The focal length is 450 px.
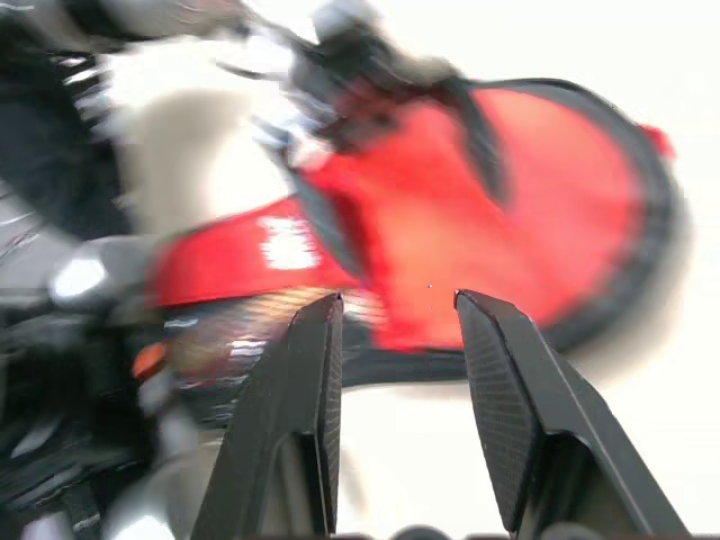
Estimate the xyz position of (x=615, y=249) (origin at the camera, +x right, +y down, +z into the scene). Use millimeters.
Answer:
(124, -10, 210)

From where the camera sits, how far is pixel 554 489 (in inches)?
2.45

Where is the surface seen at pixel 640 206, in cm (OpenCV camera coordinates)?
(14.2, -3.1, 21.9)

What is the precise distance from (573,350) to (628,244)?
59 mm

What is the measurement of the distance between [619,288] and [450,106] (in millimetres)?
125

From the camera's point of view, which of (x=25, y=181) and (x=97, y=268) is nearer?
(x=97, y=268)

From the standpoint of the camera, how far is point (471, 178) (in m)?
0.233

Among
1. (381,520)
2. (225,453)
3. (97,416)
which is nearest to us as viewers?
(225,453)

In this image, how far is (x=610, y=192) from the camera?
221 mm

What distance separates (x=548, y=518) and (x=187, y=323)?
8.30 inches

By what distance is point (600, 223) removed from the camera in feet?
0.707

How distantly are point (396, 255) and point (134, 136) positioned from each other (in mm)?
230

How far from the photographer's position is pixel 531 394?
0.210ft

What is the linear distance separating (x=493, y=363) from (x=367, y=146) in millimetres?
188

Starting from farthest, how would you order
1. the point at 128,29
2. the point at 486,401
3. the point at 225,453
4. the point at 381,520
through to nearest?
the point at 128,29 > the point at 381,520 > the point at 486,401 > the point at 225,453

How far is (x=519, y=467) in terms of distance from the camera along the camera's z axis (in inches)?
2.57

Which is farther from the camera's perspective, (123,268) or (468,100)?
(123,268)

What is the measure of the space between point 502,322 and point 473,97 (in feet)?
0.622

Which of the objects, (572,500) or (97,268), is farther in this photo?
(97,268)

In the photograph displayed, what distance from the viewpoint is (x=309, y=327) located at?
0.080 meters

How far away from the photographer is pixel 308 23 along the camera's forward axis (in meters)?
0.222

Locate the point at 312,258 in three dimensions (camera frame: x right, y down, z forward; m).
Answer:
(-0.022, -0.006, 0.233)

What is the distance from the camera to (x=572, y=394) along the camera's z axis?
6.5 centimetres
